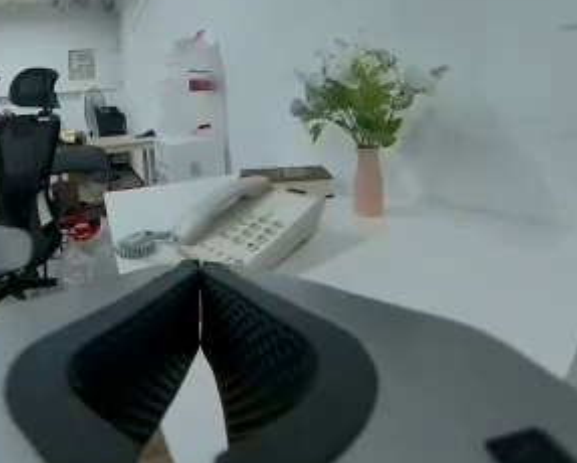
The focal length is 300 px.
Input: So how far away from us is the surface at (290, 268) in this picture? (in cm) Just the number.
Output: 44.5
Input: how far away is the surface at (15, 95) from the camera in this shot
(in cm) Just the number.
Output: 78.6
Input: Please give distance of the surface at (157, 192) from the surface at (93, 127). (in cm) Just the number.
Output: 412.5
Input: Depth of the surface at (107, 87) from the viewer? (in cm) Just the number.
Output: 419.5
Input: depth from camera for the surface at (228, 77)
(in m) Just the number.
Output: 1.209
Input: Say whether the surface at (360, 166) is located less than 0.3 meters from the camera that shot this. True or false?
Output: False.
